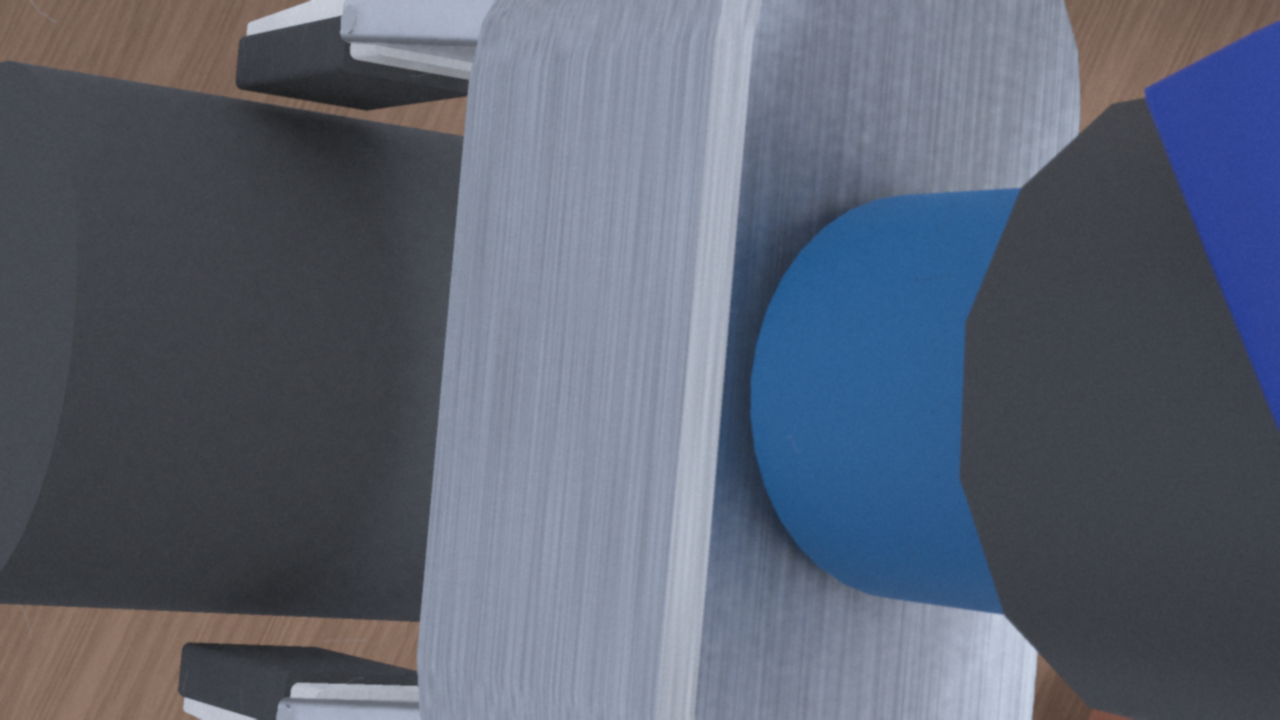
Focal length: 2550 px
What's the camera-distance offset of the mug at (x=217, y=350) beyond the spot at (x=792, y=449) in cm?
11.9 centimetres

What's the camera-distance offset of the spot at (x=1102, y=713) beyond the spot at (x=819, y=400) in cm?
47.0 centimetres

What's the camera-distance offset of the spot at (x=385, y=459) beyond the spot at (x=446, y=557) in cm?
9.0 centimetres

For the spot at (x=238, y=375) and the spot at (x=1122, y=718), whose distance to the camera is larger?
the spot at (x=1122, y=718)

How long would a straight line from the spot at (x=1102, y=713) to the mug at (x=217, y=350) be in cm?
41.3 centimetres

